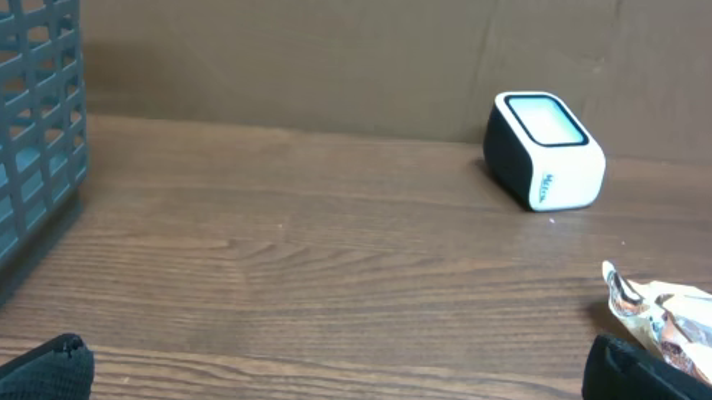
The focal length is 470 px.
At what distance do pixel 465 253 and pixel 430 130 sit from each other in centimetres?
25.7

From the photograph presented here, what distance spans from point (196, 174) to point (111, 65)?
23.0 cm

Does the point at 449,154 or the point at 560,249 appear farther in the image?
the point at 449,154

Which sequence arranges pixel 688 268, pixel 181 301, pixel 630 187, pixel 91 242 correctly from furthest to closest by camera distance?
pixel 630 187, pixel 688 268, pixel 91 242, pixel 181 301

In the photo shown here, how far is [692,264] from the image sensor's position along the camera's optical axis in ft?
1.43

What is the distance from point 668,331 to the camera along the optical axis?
31.7cm

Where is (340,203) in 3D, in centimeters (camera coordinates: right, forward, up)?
(-1.6, 46.4, -0.4)

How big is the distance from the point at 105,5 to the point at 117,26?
27 mm

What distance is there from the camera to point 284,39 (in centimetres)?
56.7

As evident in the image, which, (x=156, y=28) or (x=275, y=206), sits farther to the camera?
(x=156, y=28)

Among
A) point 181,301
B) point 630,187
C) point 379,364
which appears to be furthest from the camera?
point 630,187

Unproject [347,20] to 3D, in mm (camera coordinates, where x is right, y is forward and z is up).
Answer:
(-11, 555, 214)

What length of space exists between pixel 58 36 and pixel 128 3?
27.1cm

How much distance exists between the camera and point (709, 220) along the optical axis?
507 mm

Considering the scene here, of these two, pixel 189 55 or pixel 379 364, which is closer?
pixel 379 364

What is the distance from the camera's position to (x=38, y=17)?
284 millimetres

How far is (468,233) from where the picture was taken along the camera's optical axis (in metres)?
0.44

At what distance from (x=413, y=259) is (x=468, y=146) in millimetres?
268

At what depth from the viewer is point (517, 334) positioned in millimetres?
336

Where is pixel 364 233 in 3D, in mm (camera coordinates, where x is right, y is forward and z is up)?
(7, 423, -30)

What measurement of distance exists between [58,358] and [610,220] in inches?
20.10

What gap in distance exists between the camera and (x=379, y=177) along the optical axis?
51.7 cm

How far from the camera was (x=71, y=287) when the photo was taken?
325mm
